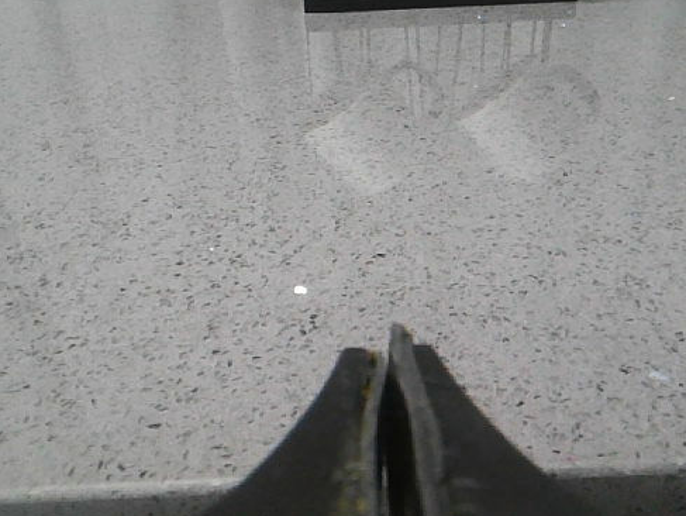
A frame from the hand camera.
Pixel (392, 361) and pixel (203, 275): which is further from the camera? pixel (203, 275)
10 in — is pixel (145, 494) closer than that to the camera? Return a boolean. true
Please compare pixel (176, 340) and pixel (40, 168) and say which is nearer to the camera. pixel (176, 340)
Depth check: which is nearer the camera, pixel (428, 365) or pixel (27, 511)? pixel (428, 365)
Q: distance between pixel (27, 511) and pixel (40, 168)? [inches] 7.5 in
